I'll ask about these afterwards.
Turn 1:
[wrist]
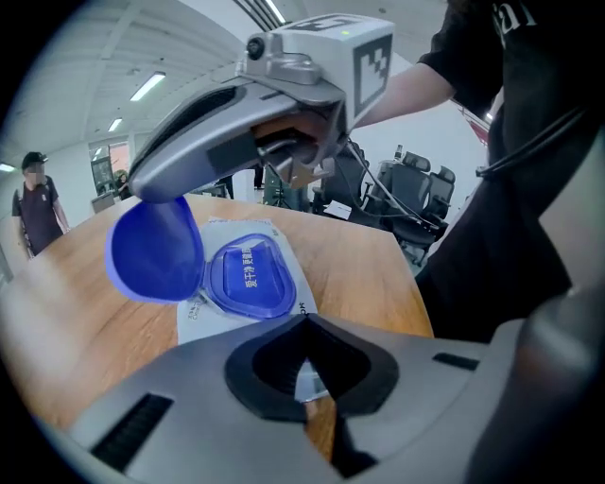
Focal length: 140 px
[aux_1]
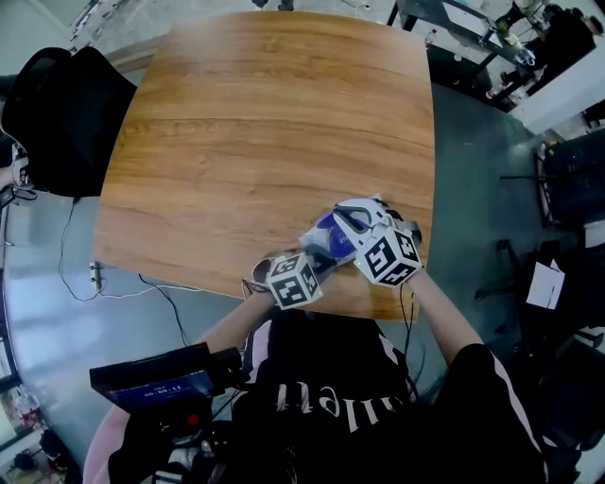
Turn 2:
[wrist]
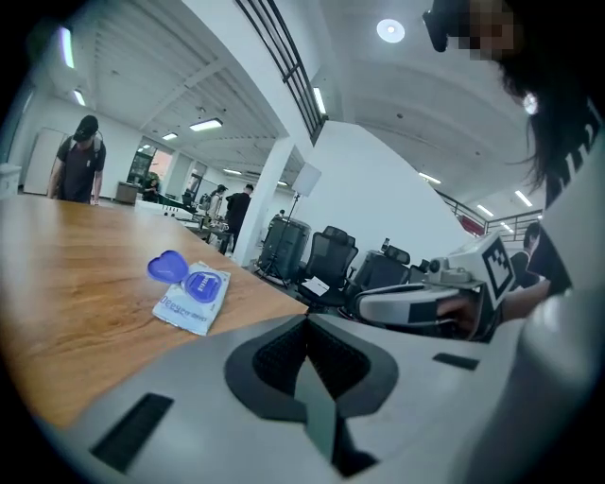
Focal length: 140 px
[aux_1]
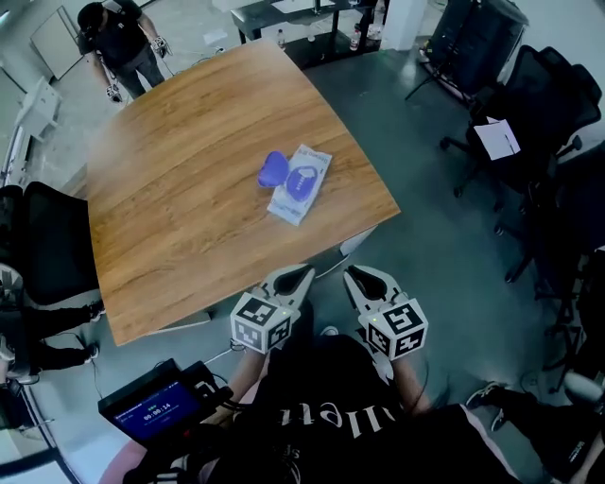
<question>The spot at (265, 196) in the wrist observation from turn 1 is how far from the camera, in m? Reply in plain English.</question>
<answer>I'd say 2.06 metres.</answer>
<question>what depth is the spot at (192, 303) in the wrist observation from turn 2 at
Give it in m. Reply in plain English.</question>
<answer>0.22 metres, roughly.</answer>
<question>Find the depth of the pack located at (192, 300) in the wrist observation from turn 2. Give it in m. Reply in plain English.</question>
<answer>Depth: 0.23 metres.</answer>
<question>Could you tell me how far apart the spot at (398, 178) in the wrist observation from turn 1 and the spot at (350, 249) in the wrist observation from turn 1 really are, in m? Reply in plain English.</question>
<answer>About 1.72 metres, straight-line.</answer>
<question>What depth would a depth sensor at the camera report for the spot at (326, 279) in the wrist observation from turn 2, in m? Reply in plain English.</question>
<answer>Estimated at 1.84 metres.</answer>
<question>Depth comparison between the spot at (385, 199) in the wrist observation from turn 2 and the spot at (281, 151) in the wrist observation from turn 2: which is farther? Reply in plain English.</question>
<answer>The spot at (385, 199) in the wrist observation from turn 2 sits farther back.</answer>
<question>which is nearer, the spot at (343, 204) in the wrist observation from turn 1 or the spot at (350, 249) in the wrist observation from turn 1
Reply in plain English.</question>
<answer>It's the spot at (350, 249) in the wrist observation from turn 1.</answer>
